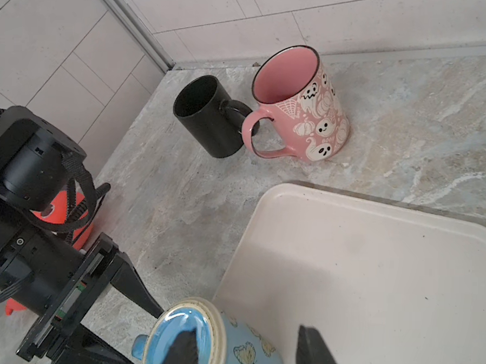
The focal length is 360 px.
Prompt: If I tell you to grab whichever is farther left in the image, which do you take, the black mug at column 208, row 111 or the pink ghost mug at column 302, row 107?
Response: the black mug

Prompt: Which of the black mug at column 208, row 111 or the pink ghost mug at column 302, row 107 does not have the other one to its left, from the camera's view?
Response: the black mug

